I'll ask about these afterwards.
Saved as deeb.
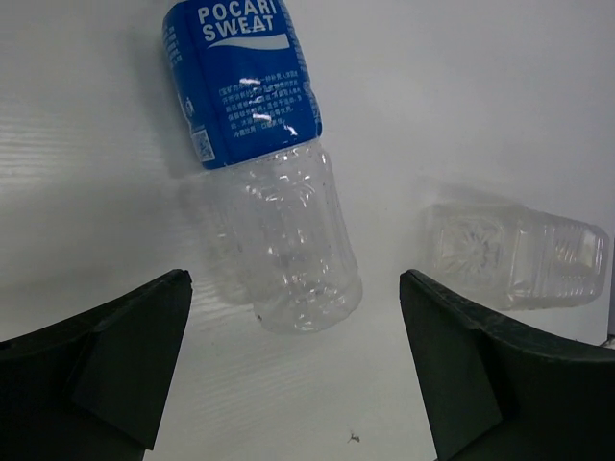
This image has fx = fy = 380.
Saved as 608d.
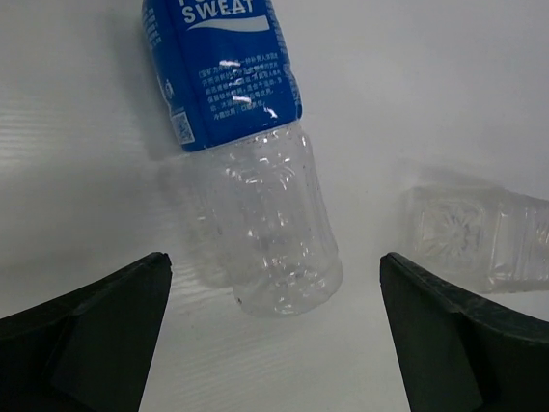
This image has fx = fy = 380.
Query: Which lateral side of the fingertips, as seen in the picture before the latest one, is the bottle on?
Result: Right.
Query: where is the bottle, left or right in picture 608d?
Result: Right.
